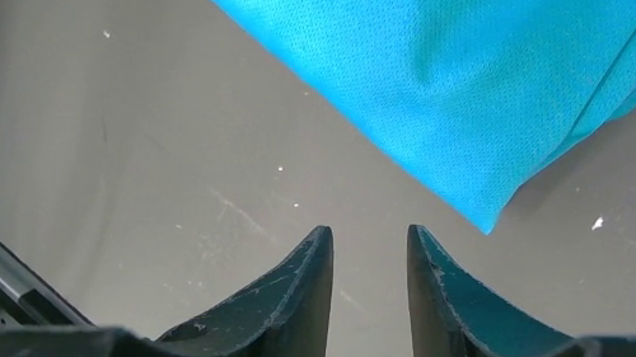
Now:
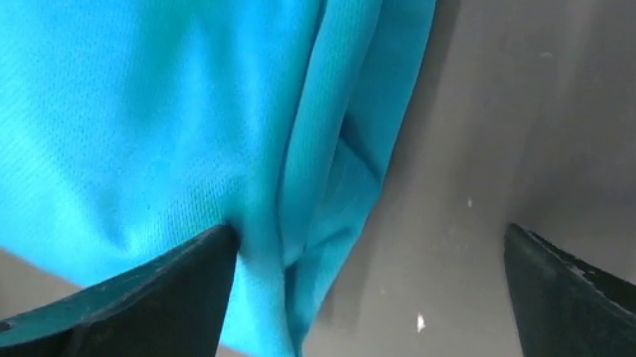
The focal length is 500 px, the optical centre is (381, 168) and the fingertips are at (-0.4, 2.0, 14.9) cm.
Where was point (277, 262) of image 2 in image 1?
[565, 132]
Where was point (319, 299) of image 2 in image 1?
[522, 184]
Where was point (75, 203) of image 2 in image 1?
[406, 28]
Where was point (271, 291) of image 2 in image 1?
[534, 154]
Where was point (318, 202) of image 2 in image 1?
[622, 95]
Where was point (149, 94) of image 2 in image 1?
out of view
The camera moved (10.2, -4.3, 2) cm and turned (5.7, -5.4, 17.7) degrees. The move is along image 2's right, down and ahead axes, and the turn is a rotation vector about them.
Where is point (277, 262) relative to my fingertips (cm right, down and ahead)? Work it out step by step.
In image 1: (565, 132)
Lens distortion: small
Corrected for the turn = (565, 132) rotated by (-5.7, 5.4, -17.7) degrees = (605, 117)
Shift in x = 605 - 277 = 328 px
Pixels from centre = 605 - 381 = 224 px
Depth = (focal length * move right - pixels from centre * move ahead) / shift = (500 * 10.2 - 224 * 2) / 328 = (5100 - 448) / 328 = 4652 / 328 = 14.2 cm
Right of the camera = (x - centre x) * depth / focal length = (277 - 381) * 14.2 / 500 = -3.0 cm
Down from the camera = (y - centre y) * depth / focal length = (262 - 168) * 14.2 / 500 = 2.7 cm
Offset = (right, down, depth) - fingertips = (-3.0, 2.7, 14.2) - (-0.4, 2.0, 14.9) = (-2.6, 0.7, -0.7) cm
Between the fingers? maybe
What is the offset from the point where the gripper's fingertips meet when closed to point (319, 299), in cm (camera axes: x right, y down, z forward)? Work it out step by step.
In image 1: (522, 184)
Lens distortion: small
Corrected for the turn = (522, 184) rotated by (-5.7, 5.4, -17.7) degrees = (580, 182)
Shift in x = 580 - 319 = 261 px
Pixels from centre = 580 - 381 = 199 px
Depth = (focal length * move right - pixels from centre * move ahead) / shift = (500 * 10.2 - 199 * 2) / 261 = (5100 - 398) / 261 = 4702 / 261 = 18.0 cm
Right of the camera = (x - centre x) * depth / focal length = (319 - 381) * 18.0 / 500 = -2.2 cm
Down from the camera = (y - centre y) * depth / focal length = (299 - 168) * 18.0 / 500 = 4.7 cm
Offset = (right, down, depth) - fingertips = (-2.2, 4.7, 18.0) - (-0.4, 2.0, 14.9) = (-1.8, 2.7, 3.1) cm
Between the fingers? no
